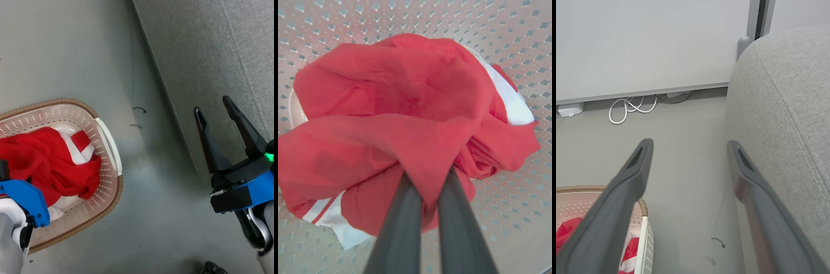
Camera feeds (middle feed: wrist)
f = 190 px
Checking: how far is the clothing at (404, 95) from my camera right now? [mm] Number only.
147
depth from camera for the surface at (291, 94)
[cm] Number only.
19.1
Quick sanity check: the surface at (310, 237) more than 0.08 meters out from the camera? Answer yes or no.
yes
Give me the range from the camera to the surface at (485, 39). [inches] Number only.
7.7
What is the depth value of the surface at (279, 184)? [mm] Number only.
161
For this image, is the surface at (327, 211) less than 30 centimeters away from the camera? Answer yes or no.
yes
